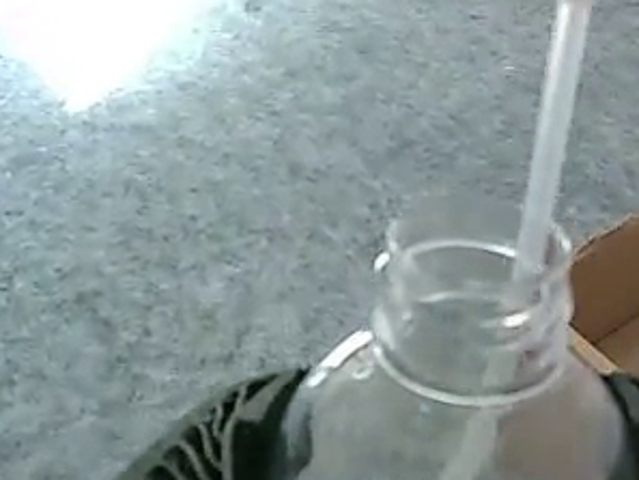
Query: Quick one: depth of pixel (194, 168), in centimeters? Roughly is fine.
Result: ~35 centimeters
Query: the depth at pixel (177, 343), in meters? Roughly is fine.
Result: ~0.29 meters
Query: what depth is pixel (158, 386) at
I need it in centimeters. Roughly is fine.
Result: ~28 centimeters
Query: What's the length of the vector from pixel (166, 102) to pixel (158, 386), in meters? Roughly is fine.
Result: ~0.13 meters
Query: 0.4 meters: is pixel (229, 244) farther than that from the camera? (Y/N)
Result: N
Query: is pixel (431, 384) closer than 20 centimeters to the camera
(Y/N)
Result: Y
